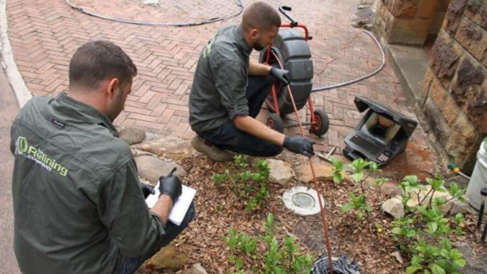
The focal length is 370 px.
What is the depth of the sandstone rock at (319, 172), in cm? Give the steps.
Endpoints: (295, 173), (332, 169)
Real span ≈ 32.4 cm
Span in pixels = √((332 − 295)² + (173 − 169)²) = 37 px
Distance = focal length × real span ÷ span in pixels = 370 × 32.4 ÷ 37 = 324.0 cm
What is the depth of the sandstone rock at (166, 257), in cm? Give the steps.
Endpoints: (145, 263), (187, 263)
Real span ≈ 26.5 cm
Span in pixels = 187 − 145 = 42 px
Distance = focal length × real span ÷ span in pixels = 370 × 26.5 ÷ 42 = 233.5 cm
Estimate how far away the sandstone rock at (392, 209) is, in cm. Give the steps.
Endpoints: (381, 208), (404, 208)
Real span ≈ 17.4 cm
Span in pixels = 404 − 381 = 23 px
Distance = focal length × real span ÷ span in pixels = 370 × 17.4 ÷ 23 = 279.9 cm
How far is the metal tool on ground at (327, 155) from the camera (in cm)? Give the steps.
Endpoints: (335, 145), (330, 163)
Real span ≈ 17.8 cm
Span in pixels = √((335 − 330)² + (163 − 145)²) = 19 px
Distance = focal length × real span ÷ span in pixels = 370 × 17.8 ÷ 19 = 346.6 cm
